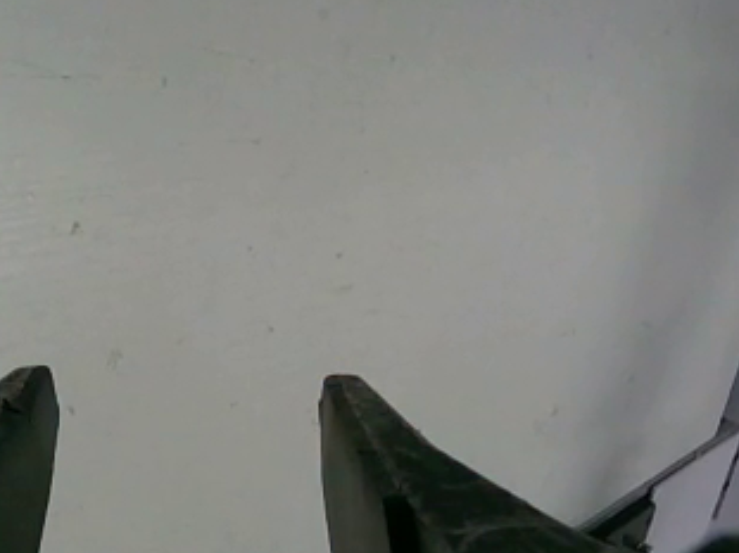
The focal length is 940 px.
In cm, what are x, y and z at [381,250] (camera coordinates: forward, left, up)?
(35.4, -0.4, 1.0)

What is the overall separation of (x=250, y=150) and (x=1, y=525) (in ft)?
0.606

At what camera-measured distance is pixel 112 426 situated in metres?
0.272

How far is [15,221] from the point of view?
0.223 m

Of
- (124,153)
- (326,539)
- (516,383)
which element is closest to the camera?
(124,153)

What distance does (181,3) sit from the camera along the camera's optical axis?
0.796 feet

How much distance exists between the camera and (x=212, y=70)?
259mm

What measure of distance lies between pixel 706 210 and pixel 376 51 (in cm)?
37.0

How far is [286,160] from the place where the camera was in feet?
0.969

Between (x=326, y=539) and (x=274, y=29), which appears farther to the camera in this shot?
(x=326, y=539)

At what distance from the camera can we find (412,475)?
100mm

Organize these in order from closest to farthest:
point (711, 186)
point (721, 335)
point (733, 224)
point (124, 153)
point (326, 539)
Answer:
point (124, 153)
point (326, 539)
point (711, 186)
point (733, 224)
point (721, 335)

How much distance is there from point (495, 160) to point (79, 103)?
211mm

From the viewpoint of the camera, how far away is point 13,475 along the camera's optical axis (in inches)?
4.59

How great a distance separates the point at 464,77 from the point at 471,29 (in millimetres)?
18

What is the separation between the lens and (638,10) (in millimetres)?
453

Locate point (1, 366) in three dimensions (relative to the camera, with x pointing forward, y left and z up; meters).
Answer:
(0.233, 0.096, -0.024)

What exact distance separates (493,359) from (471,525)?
374 mm

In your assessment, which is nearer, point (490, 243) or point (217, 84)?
point (217, 84)

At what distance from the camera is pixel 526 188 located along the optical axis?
42.7 centimetres

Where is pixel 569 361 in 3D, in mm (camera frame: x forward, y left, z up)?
(531, -107, -47)

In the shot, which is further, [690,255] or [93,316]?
[690,255]

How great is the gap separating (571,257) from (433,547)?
419mm
